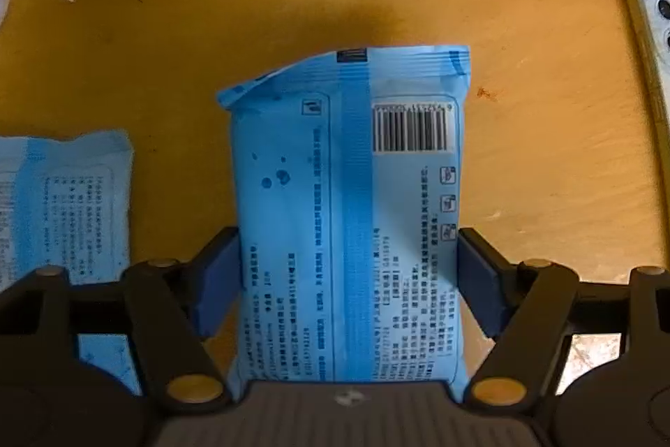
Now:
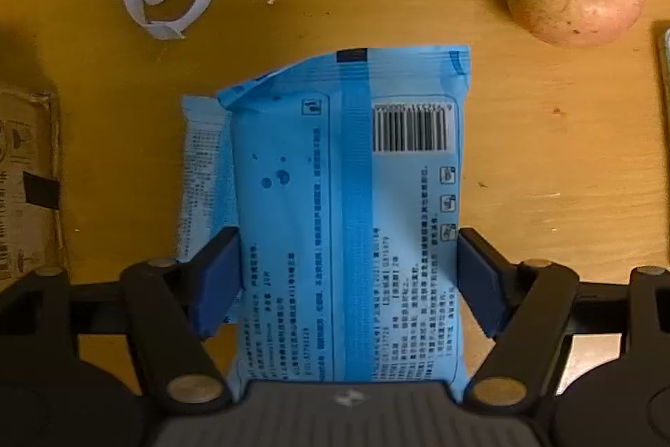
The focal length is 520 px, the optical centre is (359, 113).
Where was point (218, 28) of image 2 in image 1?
[15, 44]
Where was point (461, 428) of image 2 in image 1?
on the gripper
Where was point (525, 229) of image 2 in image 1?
hidden
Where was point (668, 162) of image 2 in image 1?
[656, 144]
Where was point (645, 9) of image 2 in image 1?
out of view
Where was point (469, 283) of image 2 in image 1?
on the gripper
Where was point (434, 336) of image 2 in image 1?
moved
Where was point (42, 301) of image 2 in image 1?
on the gripper
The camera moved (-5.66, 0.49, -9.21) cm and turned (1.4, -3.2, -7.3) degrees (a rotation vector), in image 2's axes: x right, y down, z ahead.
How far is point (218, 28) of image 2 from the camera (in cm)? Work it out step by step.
In image 1: (15, 44)
Lens distortion: too large to triangulate
Depth ≈ 30.0 cm
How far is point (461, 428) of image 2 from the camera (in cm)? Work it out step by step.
In image 1: it moves with the camera, so can't triangulate
Depth ≈ 5.0 cm
